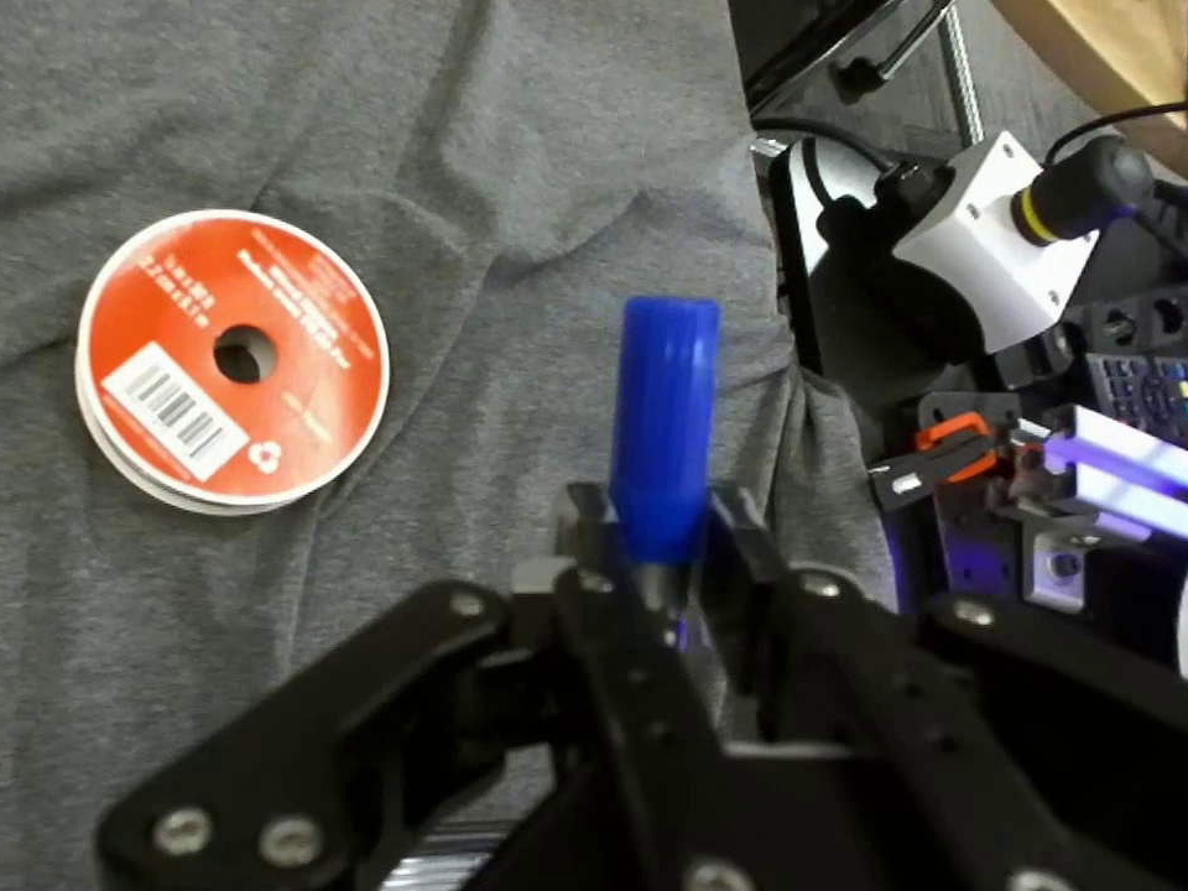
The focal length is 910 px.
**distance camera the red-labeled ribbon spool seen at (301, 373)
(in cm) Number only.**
30.6

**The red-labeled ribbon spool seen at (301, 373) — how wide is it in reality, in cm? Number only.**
10.0

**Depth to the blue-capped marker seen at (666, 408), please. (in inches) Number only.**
6.4

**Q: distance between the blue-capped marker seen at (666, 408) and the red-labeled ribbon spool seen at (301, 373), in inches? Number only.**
6.9

